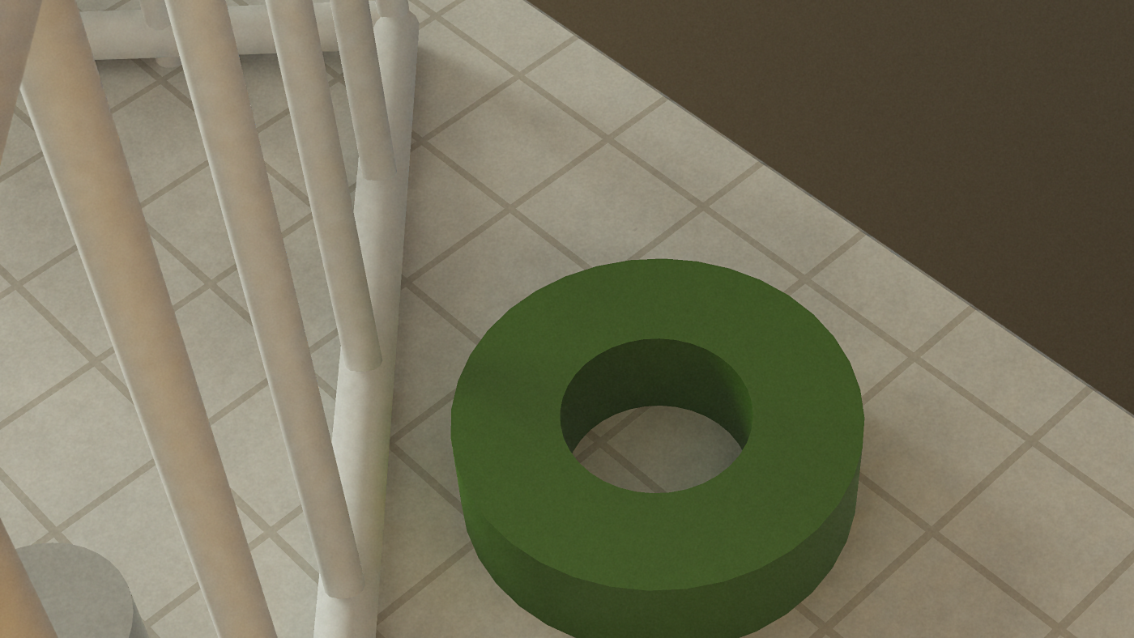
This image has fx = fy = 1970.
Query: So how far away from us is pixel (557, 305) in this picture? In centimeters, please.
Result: Approximately 34.2cm.
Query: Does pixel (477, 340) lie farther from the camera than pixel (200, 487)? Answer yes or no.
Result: yes
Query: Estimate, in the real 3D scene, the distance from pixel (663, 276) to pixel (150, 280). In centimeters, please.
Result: The distance is about 16.8cm.
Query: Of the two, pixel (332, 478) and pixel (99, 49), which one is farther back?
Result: The farther one is pixel (99, 49).
